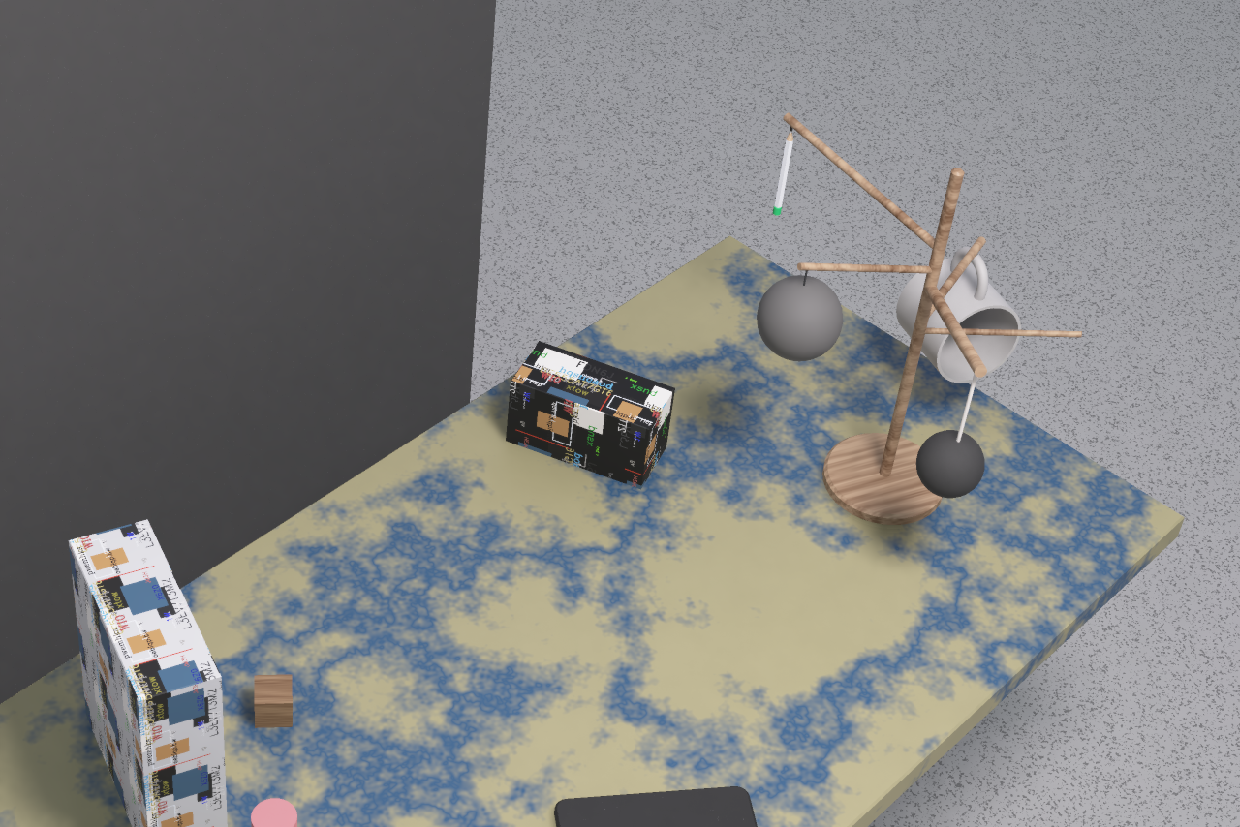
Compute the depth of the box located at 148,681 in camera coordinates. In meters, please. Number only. 1.59
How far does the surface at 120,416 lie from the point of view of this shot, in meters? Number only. 2.34
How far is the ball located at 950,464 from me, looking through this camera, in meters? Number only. 1.86
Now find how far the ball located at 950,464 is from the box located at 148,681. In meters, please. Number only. 0.68
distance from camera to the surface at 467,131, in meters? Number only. 2.54
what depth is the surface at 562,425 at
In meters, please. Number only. 2.05
